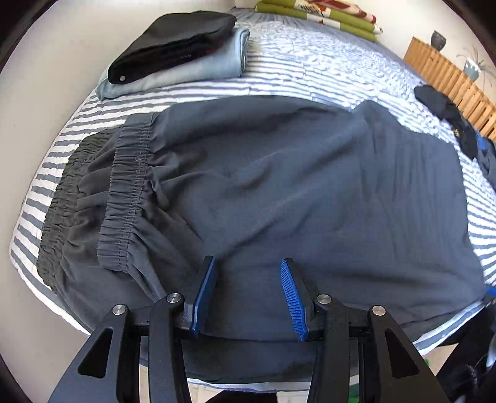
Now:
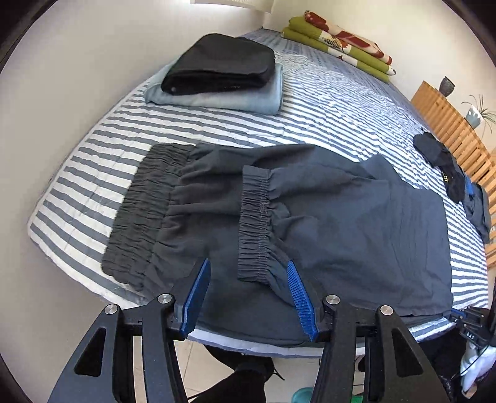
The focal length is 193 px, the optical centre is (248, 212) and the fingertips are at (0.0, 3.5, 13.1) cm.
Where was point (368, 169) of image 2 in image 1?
[359, 115]
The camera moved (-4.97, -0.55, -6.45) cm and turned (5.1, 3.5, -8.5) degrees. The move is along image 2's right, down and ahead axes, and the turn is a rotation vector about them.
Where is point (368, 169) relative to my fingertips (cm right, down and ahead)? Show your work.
Match in image 1: (359, 115)
Lens distortion: too large to triangulate
Depth ≈ 24.9 cm
Right of the camera ≈ 18.3 cm
Down from the camera ≈ -6.6 cm
Offset = (right, down, depth) - fingertips = (18.3, -6.6, 24.9) - (0.0, 3.5, 13.1) = (18.3, -10.1, 11.8) cm
Would closing now pinch that exact spot? no
